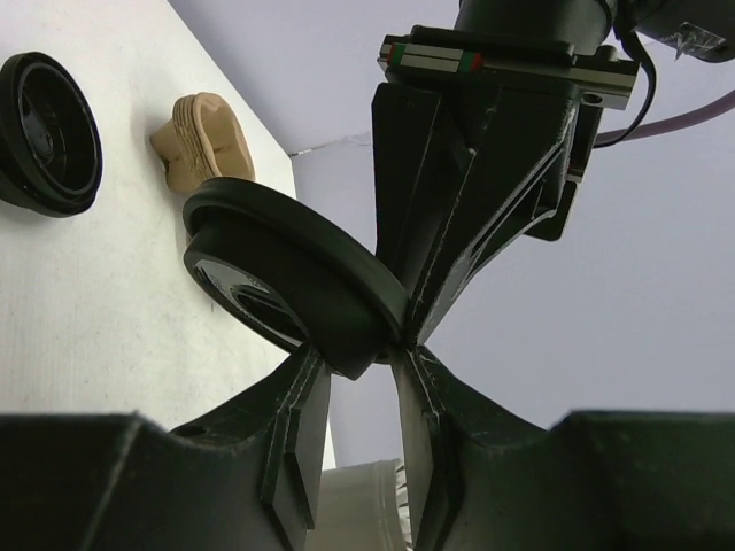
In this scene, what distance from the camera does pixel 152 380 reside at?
1.161ft

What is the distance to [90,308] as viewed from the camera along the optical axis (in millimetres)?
311

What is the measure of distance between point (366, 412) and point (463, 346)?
208mm

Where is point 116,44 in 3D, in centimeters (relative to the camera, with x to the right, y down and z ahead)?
(-23.3, -21.6, 41.9)

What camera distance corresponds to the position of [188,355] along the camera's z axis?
1.345 feet

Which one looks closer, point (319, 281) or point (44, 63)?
point (319, 281)

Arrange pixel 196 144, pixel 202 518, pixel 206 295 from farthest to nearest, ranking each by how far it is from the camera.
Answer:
pixel 206 295 → pixel 196 144 → pixel 202 518

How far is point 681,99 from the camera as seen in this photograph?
2.485ft

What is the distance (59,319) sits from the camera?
0.284 meters

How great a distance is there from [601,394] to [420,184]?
2.350 ft

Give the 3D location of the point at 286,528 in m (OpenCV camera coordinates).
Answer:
(-0.012, 0.038, 0.067)

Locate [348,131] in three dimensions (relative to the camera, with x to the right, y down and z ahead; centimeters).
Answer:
(-3.6, -30.6, 97.0)

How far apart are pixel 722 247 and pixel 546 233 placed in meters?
0.667

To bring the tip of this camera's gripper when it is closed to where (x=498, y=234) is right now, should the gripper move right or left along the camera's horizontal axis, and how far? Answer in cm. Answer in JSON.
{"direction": "right", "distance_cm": 5.2}

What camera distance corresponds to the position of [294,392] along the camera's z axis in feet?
0.305

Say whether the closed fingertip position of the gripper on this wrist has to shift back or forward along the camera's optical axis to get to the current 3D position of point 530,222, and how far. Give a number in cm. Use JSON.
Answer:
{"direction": "forward", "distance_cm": 2.5}

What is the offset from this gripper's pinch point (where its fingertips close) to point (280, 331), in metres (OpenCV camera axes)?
(-0.027, 0.002, 0.014)

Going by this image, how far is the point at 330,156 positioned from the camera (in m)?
0.964

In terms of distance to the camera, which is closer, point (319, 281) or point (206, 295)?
point (319, 281)

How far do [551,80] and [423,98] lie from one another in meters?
0.037

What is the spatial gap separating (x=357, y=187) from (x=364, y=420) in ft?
1.493

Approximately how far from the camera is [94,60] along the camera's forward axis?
15.02 inches

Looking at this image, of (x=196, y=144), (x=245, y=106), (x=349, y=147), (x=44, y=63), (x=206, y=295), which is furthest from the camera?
(x=349, y=147)

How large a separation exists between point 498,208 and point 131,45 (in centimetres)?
46.4

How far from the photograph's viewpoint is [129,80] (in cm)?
42.5

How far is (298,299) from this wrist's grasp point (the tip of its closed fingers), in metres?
0.033

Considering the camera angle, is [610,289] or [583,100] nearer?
[583,100]
